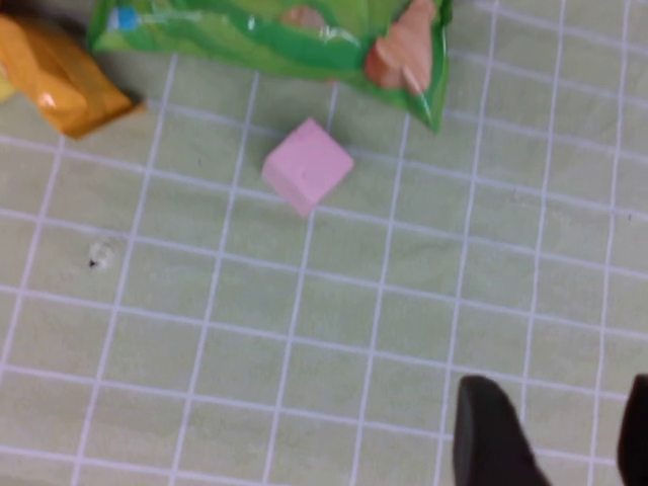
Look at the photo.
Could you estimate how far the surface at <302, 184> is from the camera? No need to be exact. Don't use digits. Thirty-three centimetres
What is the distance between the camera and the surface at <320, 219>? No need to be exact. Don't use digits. Thirty-six centimetres
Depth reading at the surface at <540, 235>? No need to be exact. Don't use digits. Thirty-nine centimetres
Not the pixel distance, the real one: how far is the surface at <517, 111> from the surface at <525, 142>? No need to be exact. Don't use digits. Two centimetres
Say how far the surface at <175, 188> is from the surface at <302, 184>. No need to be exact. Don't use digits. Eight centimetres
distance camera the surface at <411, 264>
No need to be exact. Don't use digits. Thirty-seven centimetres
